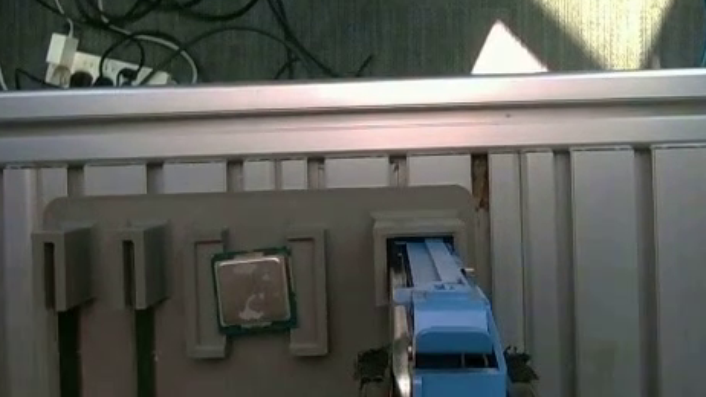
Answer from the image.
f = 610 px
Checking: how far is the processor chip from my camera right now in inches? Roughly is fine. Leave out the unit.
11
